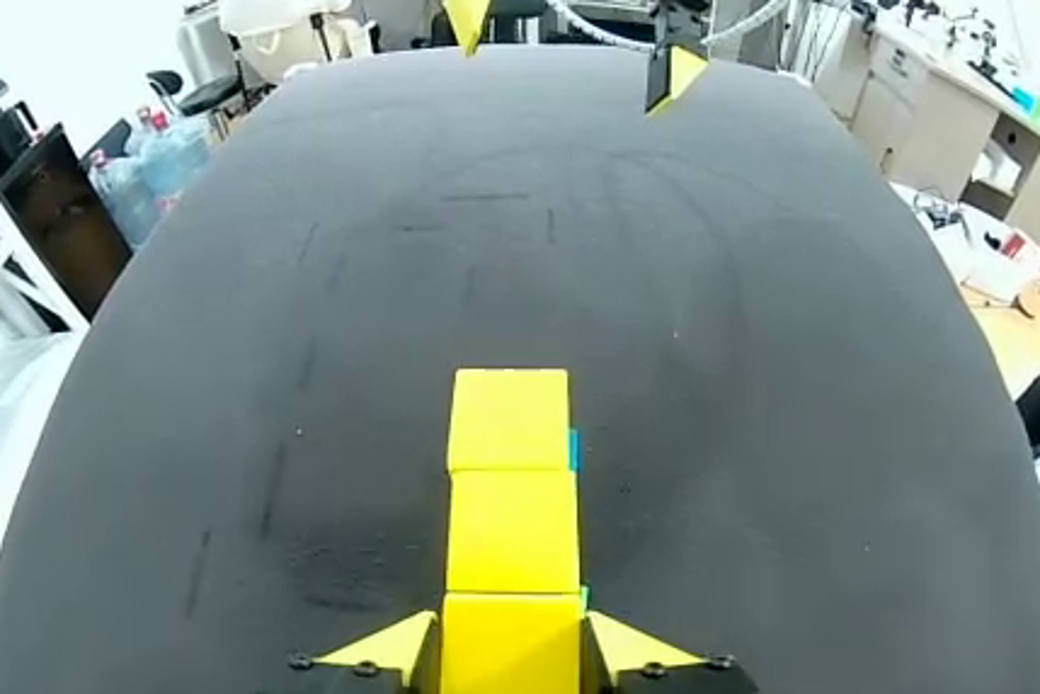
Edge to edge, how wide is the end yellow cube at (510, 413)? 3.0 cm
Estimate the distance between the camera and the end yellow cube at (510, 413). 13.2 cm
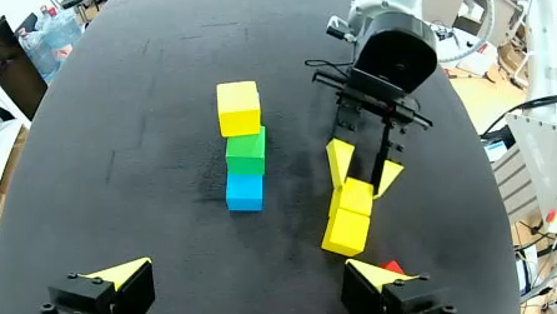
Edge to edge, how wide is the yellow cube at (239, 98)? 2.9 cm
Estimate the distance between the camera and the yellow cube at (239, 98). 18.9 cm
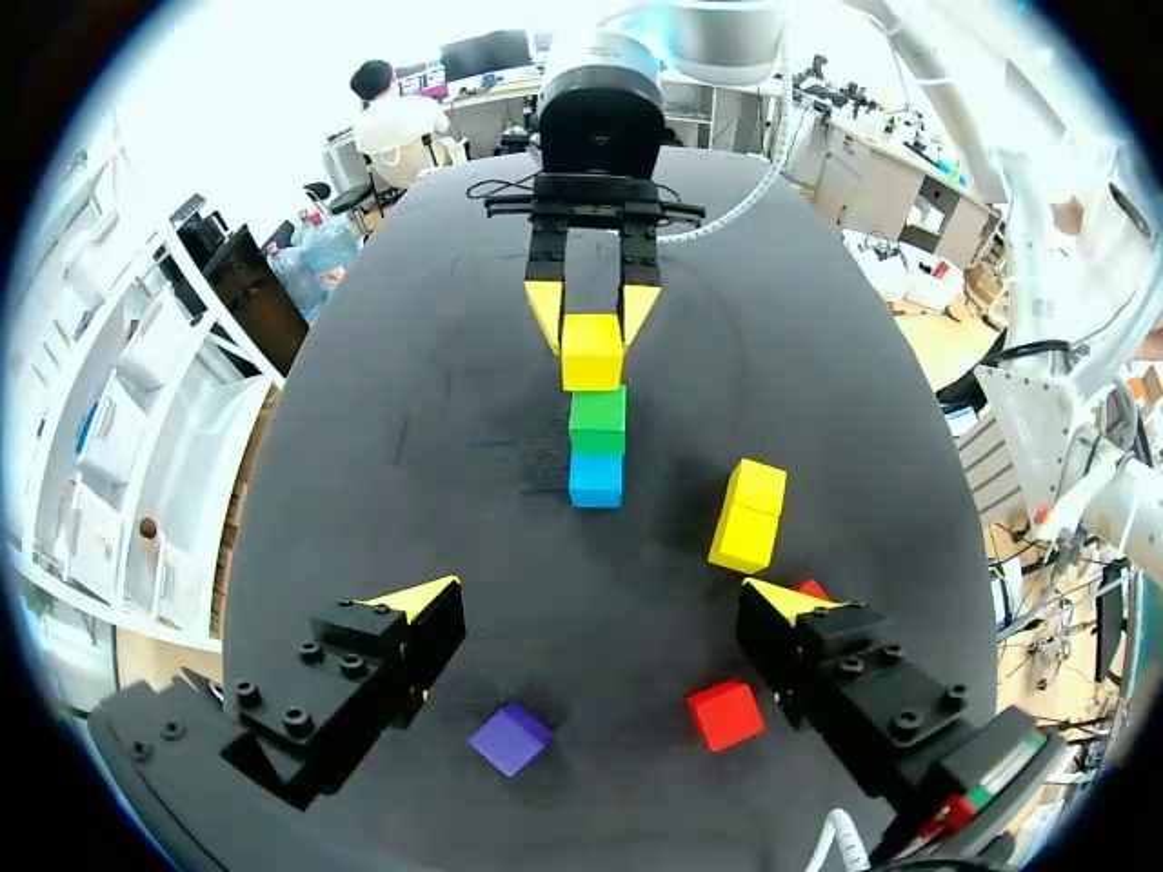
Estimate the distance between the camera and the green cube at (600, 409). 20.6 cm
